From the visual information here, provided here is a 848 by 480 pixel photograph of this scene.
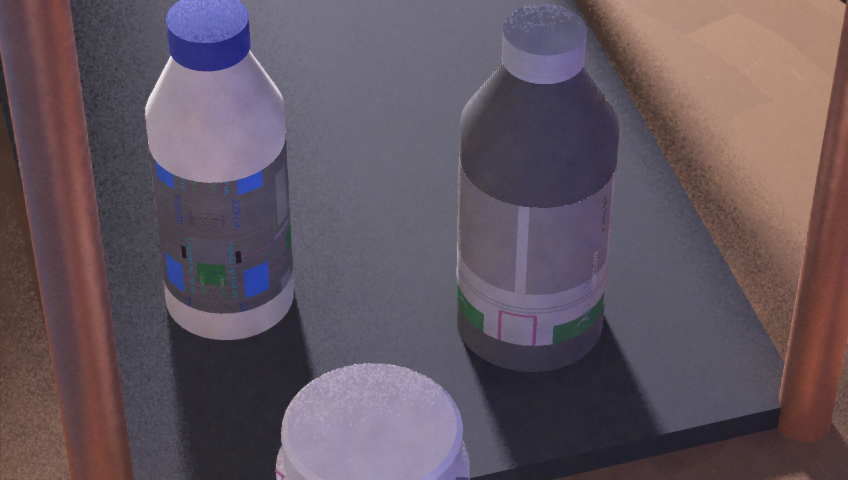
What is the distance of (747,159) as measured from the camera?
3.173ft

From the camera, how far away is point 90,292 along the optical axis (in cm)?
68.2

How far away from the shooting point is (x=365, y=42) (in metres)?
1.008

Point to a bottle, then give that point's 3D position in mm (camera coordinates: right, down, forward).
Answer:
[535, 199], at (41, -15, 793)

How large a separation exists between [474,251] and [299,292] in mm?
94

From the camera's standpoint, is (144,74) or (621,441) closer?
(621,441)

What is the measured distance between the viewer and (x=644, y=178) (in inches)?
36.99

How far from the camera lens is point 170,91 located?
0.800m

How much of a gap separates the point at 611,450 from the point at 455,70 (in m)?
0.234

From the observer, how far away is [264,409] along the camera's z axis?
2.758 ft

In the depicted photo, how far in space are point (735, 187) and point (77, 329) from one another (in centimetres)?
36.4

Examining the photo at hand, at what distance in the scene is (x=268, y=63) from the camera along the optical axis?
996 mm

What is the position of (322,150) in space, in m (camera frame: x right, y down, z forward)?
(-0.044, -0.039, 0.952)

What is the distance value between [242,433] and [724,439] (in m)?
0.187

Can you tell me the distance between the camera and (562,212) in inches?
31.44

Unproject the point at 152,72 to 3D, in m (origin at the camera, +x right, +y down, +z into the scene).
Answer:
(-0.124, -0.076, 0.991)

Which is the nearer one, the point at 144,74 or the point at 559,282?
the point at 559,282

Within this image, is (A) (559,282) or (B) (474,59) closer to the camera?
(A) (559,282)
